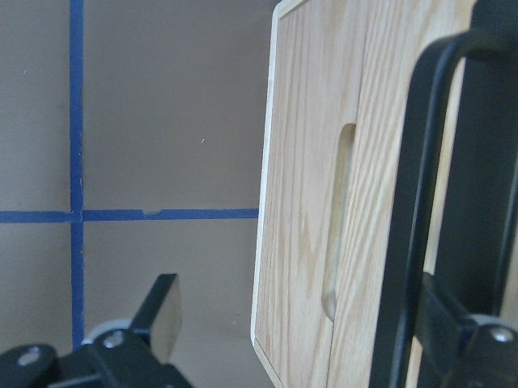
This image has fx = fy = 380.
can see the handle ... True
